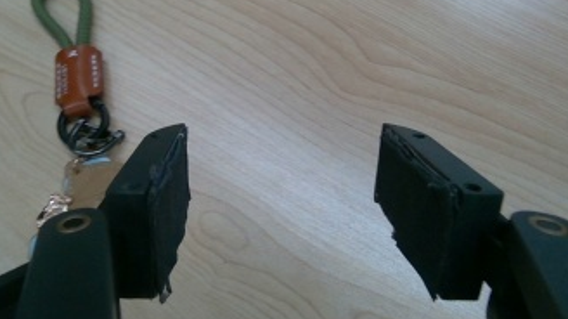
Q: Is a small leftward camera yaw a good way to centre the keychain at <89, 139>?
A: yes
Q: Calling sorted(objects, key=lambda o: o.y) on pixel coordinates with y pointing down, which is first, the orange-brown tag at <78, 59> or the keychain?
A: the orange-brown tag
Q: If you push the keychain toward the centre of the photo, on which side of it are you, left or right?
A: left
